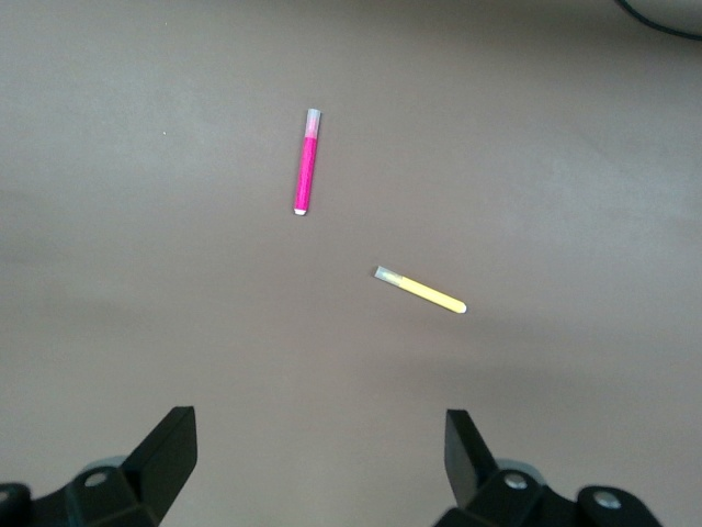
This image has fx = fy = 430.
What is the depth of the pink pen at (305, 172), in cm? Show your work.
Actual size ≈ 13.5 cm
Edges: (300, 215), (314, 109)
Size in pixels = √((314 - 300)² + (215 - 109)²) = 107 px
Depth = focal length · actual size / size in pixels = 430 · 13.5 / 107 = 54.3 cm
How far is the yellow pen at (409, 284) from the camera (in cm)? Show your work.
Actual size ≈ 13.5 cm
Edges: (376, 270), (466, 310)
Size in pixels = √((466 - 376)² + (310 - 270)²) = 98 px
Depth = focal length · actual size / size in pixels = 430 · 13.5 / 98 = 59.2 cm
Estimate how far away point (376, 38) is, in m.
0.530
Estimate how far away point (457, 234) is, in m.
0.568
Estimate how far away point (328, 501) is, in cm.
62.1
